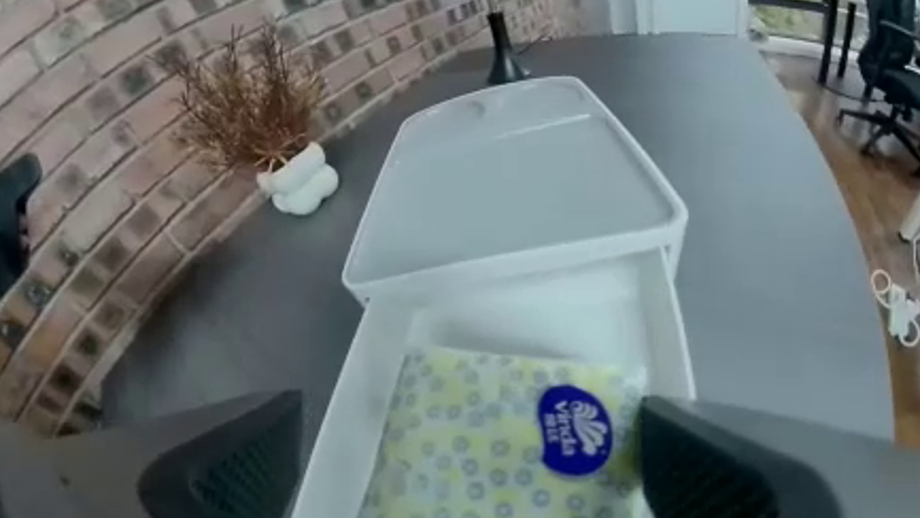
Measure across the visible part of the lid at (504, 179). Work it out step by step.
True size ≈ 19.4 cm
Edge pixels: (369, 202), (646, 156)
Size in pixels = √((646 - 369)² + (202 - 156)²) = 281 px
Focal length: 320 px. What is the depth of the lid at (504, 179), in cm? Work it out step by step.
Distance from the camera = focal length · true size / size in pixels = 320 · 19.4 / 281 = 22.1 cm
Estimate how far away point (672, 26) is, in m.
2.304
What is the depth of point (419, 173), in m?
0.245
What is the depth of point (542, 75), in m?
0.567
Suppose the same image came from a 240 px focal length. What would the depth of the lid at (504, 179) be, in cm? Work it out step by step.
Distance from the camera = focal length · true size / size in pixels = 240 · 19.4 / 281 = 16.6 cm
